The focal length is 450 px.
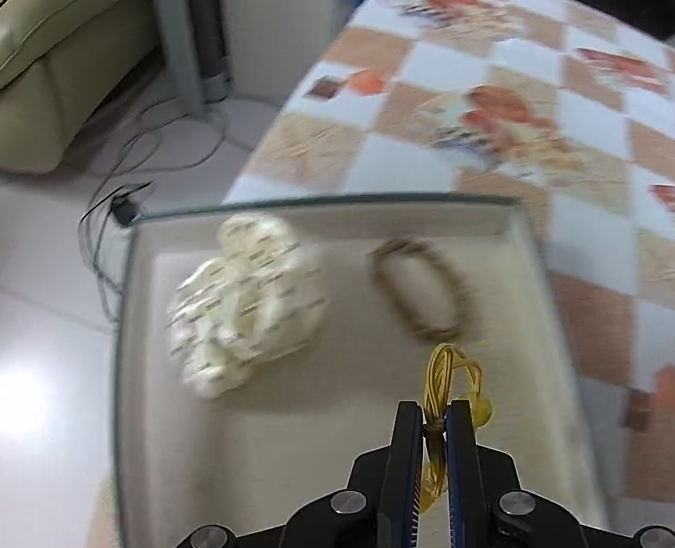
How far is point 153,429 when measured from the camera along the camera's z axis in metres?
0.202

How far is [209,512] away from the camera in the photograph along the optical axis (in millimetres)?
183

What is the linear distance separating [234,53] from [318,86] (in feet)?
2.738

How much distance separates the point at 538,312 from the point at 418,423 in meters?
0.143

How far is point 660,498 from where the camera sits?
0.595 ft

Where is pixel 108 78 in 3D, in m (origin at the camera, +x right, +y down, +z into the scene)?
(-0.551, -0.444, 0.880)

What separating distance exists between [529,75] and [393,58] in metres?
0.121

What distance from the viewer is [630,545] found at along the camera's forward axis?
0.057 metres

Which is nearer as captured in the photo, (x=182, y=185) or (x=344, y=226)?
(x=344, y=226)

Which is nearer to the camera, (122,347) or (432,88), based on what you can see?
(122,347)

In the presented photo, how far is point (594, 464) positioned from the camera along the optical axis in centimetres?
19.6

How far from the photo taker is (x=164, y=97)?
113.1cm

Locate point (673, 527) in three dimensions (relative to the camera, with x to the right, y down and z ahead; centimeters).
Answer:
(18.3, 14.6, 17.2)

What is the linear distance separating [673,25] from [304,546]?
125.2 cm

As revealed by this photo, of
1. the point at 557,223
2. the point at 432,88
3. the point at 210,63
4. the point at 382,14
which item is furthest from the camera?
the point at 210,63

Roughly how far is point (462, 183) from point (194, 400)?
0.677 ft

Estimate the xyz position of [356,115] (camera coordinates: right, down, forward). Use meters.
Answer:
(0.010, -0.112, 0.307)

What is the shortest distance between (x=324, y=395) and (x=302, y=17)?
0.911m

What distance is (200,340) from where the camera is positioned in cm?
18.3

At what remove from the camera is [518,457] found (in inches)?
7.71

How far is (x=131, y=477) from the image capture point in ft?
0.621

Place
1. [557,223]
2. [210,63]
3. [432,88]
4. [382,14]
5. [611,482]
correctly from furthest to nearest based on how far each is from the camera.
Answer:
1. [210,63]
2. [382,14]
3. [432,88]
4. [557,223]
5. [611,482]

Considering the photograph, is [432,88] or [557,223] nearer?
[557,223]
